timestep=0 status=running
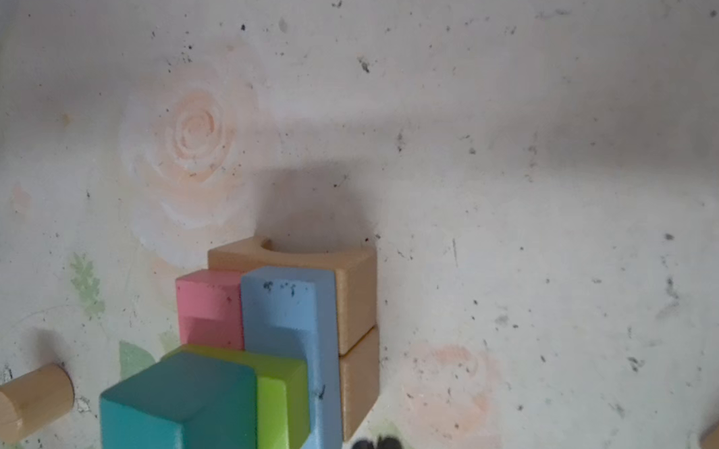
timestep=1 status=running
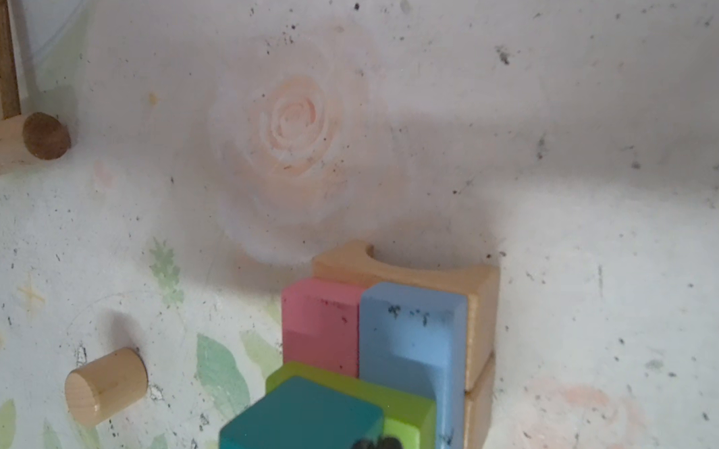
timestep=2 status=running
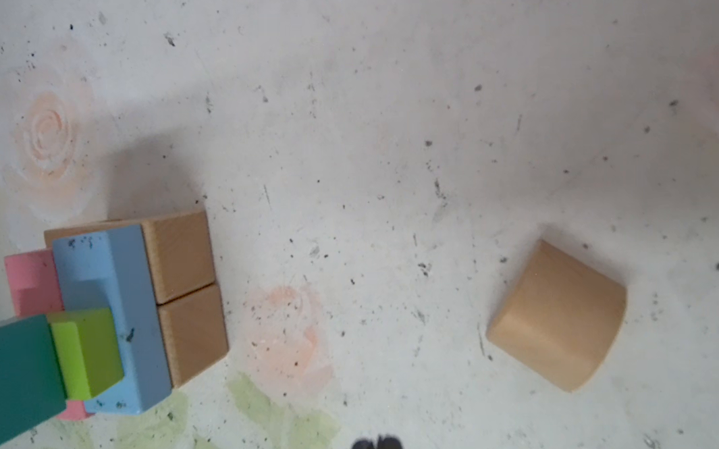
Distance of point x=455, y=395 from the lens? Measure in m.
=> 0.162
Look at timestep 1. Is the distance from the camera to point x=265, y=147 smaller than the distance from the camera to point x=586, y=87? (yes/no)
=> no
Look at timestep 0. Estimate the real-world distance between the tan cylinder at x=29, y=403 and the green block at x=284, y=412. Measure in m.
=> 0.196
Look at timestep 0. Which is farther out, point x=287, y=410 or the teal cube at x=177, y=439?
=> point x=287, y=410
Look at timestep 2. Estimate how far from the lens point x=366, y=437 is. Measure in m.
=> 0.179
